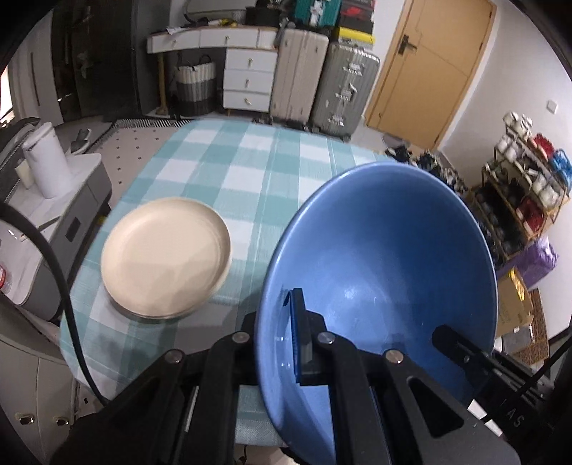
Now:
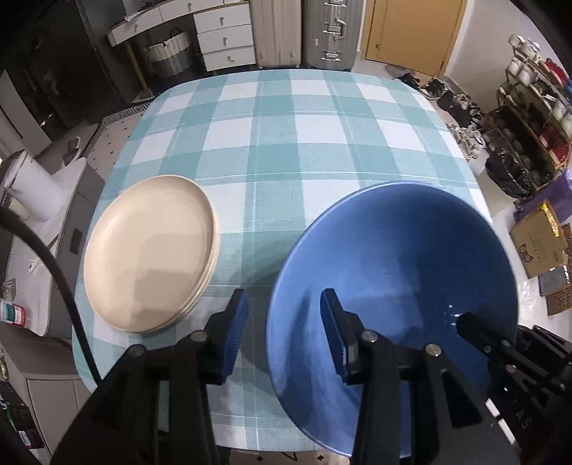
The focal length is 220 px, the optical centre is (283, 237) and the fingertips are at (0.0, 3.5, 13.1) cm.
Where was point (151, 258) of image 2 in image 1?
[169, 263]
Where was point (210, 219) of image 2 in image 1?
[225, 244]
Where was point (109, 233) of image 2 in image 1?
[131, 231]
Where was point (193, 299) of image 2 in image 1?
[202, 302]
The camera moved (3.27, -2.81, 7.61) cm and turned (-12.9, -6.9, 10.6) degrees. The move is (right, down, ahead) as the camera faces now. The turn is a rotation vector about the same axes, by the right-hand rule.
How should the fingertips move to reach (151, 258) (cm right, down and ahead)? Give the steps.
Match in image 1: (169, 263)
Lens distortion: too large to triangulate
Estimated depth ≈ 23.1 cm
Right of the camera ≈ -16.0 cm
Down from the camera ≈ 2.6 cm
From the fingertips = (right, down, depth) − fingertips = (-16.0, 2.6, 23.1) − (0.0, 3.5, 13.1) = (-16.0, -0.9, 10.0) cm
Would the fingertips close on that exact spot? no
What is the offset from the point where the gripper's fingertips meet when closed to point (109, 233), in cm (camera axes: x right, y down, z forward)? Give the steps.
Match in image 1: (131, 231)
Lens distortion: too large to triangulate
Estimated depth ≈ 23.4 cm
Right of the camera ≈ -24.3 cm
Down from the camera ≈ -0.6 cm
From the fingertips = (right, down, depth) − fingertips = (-24.3, -0.6, 23.4) − (0.0, 3.5, 13.1) = (-24.3, -4.1, 10.3) cm
Would the fingertips close on that exact spot? no
